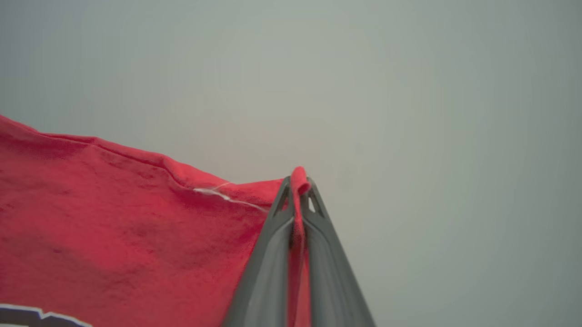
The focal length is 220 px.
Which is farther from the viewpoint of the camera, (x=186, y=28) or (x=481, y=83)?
(x=186, y=28)

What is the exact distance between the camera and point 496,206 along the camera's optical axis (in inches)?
10.30

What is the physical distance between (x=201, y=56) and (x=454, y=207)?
1.248 feet

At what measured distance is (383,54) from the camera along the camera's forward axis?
263mm

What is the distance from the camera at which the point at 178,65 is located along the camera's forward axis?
30.7 cm

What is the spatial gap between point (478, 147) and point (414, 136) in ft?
0.242

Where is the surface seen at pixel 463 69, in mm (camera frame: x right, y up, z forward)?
(198, 107, 248)

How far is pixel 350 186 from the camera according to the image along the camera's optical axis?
28.8cm

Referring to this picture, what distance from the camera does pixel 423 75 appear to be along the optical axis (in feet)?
0.846

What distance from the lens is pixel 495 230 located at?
0.265 meters

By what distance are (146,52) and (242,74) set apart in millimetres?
145

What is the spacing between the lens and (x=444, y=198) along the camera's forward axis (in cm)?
27.1

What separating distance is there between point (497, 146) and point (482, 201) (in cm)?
6.9

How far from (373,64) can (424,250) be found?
0.241m

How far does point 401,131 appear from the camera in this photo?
270 mm

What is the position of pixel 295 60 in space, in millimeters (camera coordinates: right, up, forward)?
(8, 130, 282)

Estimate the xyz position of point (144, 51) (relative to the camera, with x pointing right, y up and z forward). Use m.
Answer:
(-0.206, 0.159, 0.310)

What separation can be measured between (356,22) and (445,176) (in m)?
0.217

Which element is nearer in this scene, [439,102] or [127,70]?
[439,102]

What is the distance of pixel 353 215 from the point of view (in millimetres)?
291
